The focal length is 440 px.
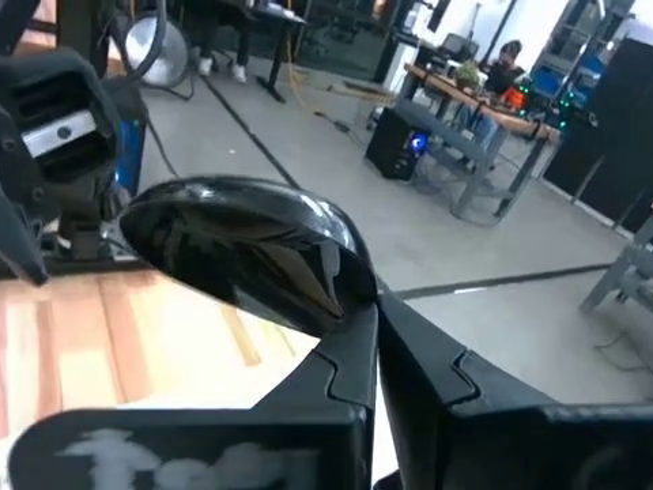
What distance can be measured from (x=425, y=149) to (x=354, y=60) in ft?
7.137

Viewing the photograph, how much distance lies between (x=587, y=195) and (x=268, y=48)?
3.625 metres

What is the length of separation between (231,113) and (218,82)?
2.547 ft

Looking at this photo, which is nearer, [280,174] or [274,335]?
[274,335]

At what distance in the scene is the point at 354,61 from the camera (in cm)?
519.2

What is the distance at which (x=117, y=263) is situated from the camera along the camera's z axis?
2.015ft

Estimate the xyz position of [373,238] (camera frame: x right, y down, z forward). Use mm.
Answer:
(286, -38, 2684)

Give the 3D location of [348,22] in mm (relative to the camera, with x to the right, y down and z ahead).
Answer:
(256, -2514, 4976)

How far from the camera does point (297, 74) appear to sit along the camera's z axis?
16.962 feet

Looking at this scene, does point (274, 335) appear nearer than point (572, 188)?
Yes

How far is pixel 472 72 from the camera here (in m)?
3.389

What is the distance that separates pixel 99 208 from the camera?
21.75 inches

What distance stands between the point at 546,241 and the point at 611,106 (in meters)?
1.681

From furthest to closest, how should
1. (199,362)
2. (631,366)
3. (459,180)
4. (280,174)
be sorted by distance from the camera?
(459,180) > (280,174) > (631,366) > (199,362)

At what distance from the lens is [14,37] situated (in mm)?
317

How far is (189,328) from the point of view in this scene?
578mm

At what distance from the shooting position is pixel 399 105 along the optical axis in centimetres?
370.6

